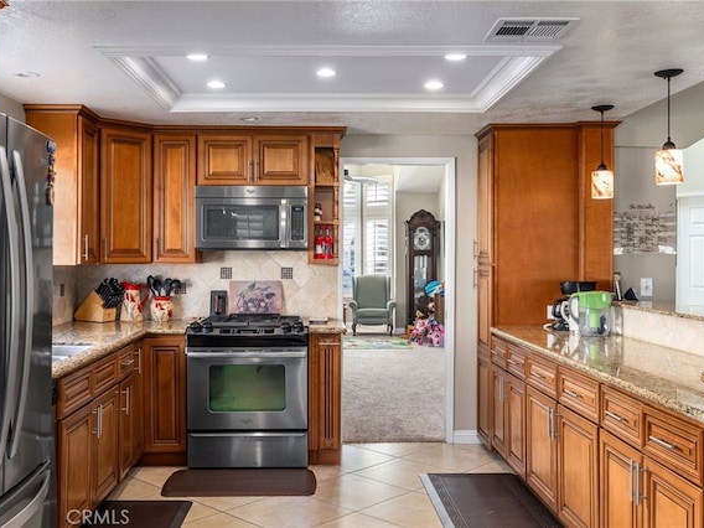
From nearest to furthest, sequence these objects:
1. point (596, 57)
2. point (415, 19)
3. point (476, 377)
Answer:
point (415, 19) → point (596, 57) → point (476, 377)

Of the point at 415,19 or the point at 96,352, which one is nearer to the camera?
the point at 415,19

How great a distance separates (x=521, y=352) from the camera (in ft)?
12.0

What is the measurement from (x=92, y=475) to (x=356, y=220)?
331 inches

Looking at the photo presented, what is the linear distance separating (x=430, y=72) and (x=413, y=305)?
23.6ft

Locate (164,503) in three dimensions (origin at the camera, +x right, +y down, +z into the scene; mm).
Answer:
(-1066, 1361, 3479)

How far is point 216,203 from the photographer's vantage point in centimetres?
436

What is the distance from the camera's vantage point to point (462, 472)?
400 cm

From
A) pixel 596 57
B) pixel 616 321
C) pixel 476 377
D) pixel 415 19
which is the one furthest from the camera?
pixel 476 377

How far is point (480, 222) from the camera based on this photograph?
4657 millimetres

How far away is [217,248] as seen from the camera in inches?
172

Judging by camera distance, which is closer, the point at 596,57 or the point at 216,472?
the point at 596,57

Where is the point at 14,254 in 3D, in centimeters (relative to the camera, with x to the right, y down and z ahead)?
(-104, -3, 188)

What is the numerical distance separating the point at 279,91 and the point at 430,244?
6.86 meters

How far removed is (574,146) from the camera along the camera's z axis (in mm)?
4342

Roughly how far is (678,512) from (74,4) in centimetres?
276

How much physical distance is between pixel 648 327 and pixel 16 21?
341 cm

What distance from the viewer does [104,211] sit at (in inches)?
164

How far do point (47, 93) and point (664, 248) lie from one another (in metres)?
4.17

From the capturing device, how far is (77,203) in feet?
12.7

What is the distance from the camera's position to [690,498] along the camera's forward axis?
196cm

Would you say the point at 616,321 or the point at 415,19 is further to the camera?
the point at 616,321

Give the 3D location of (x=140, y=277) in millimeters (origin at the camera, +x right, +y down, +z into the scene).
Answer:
(-1602, 99, 4647)
